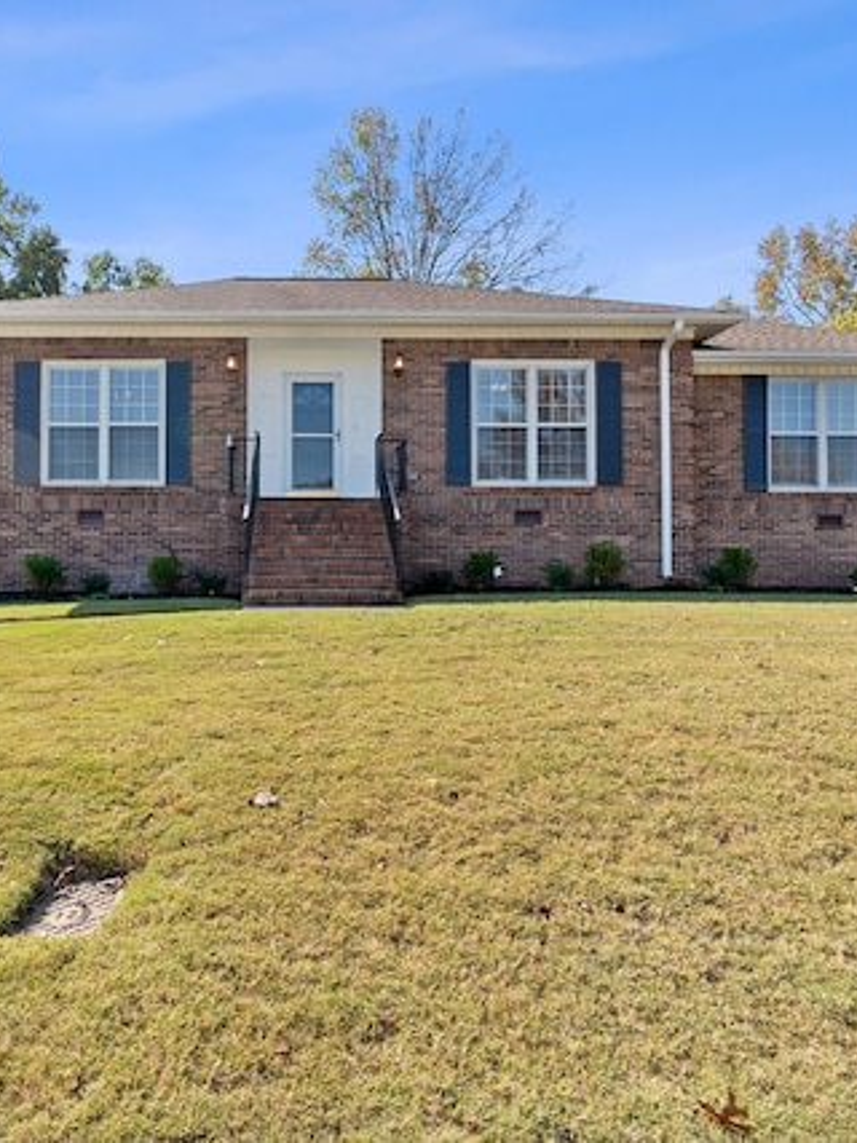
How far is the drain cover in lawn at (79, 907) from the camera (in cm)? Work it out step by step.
Edges: (21, 931), (125, 880)
Physical span ≈ 39.6 cm
Apparent span = √((125 − 21)² + (931 − 880)²) = 116 px
Focal length ≈ 850 px
Depth = focal length × physical span ÷ apparent span = 850 × 39.6 ÷ 116 = 290.2 cm
